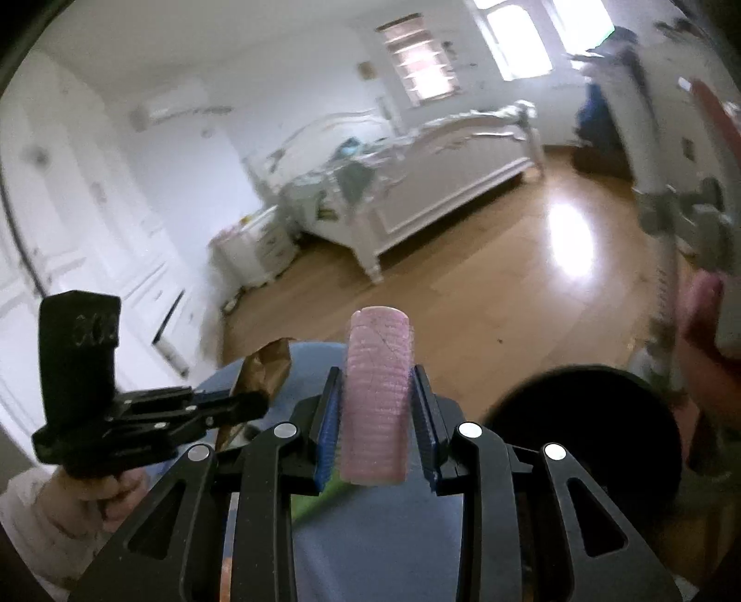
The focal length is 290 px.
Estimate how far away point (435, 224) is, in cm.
201.7
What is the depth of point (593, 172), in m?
1.65
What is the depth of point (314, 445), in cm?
8.4
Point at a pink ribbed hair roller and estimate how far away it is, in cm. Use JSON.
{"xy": [374, 427], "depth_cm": 10.9}
